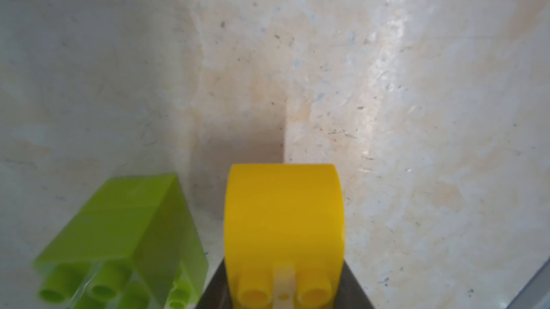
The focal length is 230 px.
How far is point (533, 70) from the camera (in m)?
0.084
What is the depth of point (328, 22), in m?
0.074
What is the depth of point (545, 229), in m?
0.125
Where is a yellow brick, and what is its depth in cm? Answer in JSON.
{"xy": [284, 221], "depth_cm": 6.8}
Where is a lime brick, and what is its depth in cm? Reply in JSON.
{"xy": [125, 228], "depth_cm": 7.8}
